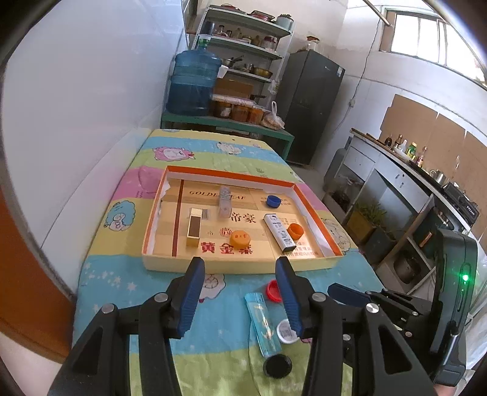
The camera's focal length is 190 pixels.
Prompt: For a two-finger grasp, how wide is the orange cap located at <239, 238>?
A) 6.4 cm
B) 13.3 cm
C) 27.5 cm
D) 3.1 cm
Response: D) 3.1 cm

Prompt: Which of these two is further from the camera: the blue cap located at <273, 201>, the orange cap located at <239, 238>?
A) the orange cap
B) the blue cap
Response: B) the blue cap

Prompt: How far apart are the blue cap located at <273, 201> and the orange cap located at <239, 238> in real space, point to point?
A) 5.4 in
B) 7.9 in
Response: A) 5.4 in

